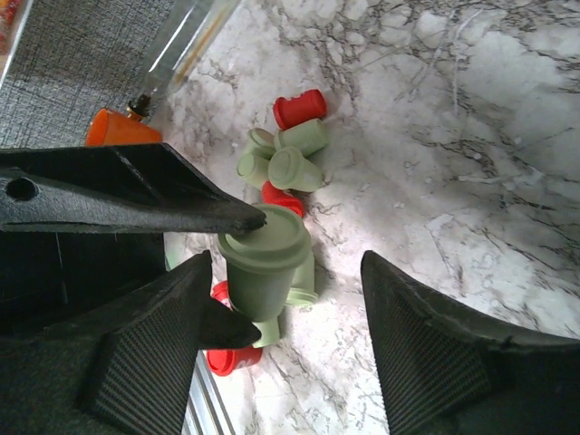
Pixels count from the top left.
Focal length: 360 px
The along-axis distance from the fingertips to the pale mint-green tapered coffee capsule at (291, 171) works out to 13 centimetres.
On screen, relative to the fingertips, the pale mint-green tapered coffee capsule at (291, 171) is higher.
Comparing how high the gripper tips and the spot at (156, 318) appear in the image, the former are higher.
